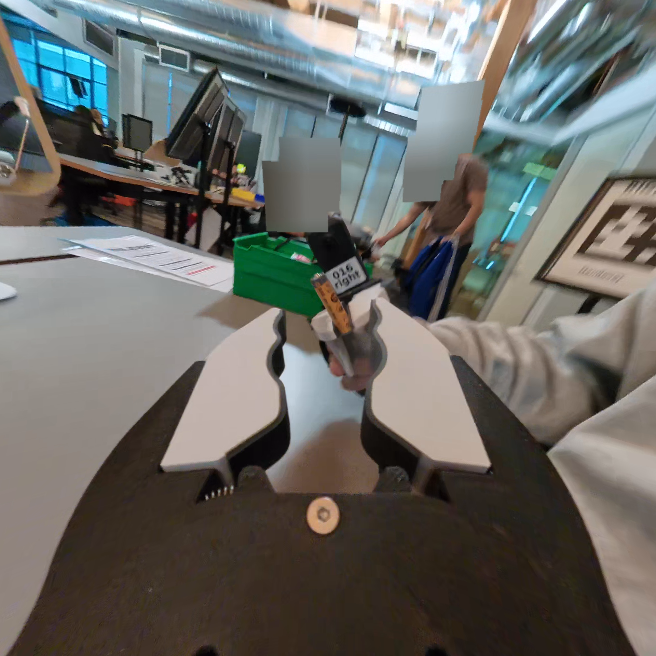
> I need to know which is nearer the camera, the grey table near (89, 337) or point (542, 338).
That would be the grey table near (89, 337).
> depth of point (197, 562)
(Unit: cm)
Approximately 4.4 centimeters.
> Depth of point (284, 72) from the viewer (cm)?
Around 451.4 centimeters.
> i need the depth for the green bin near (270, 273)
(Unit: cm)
50.5 centimeters from the camera.
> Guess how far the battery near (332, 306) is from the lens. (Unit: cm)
It's roughly 17.4 centimeters from the lens.
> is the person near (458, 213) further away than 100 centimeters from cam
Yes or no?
yes
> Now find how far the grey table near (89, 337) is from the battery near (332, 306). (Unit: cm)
The distance is about 29.0 centimeters.
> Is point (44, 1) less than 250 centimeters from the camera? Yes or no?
no
